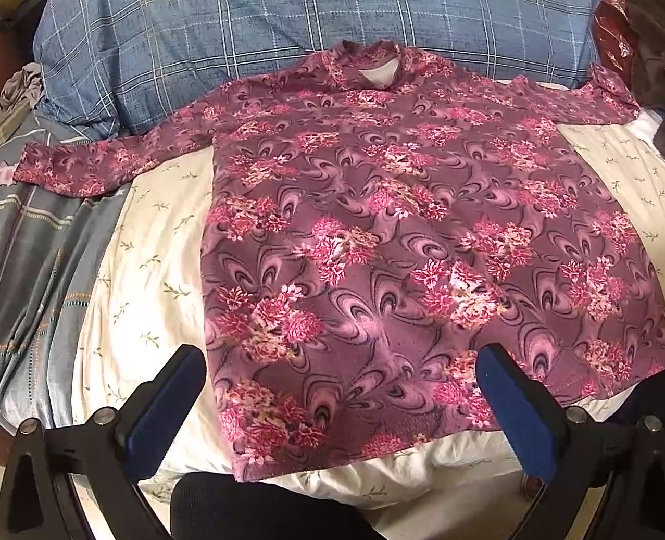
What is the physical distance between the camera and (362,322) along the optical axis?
21.1 centimetres

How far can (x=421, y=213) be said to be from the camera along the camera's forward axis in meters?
0.256

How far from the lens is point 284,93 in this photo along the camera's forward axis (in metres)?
0.428

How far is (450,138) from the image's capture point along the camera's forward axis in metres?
0.316

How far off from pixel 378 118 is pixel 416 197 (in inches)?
5.94

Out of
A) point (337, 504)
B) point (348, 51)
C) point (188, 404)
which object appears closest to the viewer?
point (188, 404)

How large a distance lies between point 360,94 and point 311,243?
0.940 ft

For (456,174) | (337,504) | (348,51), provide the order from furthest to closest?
(348,51) > (456,174) > (337,504)

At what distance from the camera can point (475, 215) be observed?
255mm

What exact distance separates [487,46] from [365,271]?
20.46 inches

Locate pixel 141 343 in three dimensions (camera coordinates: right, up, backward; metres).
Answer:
(-0.150, -0.059, -0.215)

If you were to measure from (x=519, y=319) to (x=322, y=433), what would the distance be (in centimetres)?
14.3

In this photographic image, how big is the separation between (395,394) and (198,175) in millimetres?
292

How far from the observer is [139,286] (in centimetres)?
24.4

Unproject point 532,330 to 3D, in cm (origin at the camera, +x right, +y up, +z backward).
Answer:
(12.6, -4.0, -17.2)

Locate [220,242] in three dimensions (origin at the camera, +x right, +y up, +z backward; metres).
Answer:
(-0.088, 0.021, -0.241)

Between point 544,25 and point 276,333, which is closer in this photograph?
point 276,333

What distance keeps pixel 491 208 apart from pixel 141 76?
552mm

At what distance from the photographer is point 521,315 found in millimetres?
179

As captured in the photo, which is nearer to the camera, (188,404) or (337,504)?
(188,404)

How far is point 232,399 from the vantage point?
0.578ft

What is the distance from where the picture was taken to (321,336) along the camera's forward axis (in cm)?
20.9

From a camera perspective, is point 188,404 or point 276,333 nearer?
point 188,404
